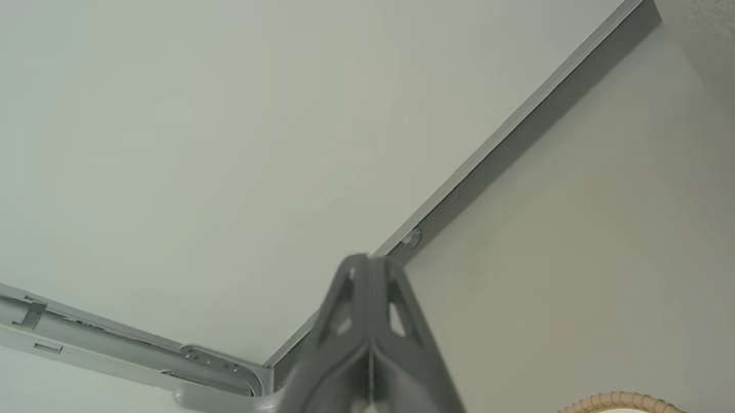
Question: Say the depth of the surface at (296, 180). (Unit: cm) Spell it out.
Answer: Sixty-seven centimetres

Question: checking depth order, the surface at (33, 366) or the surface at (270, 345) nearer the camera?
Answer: The surface at (33, 366)

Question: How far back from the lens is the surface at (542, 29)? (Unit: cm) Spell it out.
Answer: Sixty centimetres

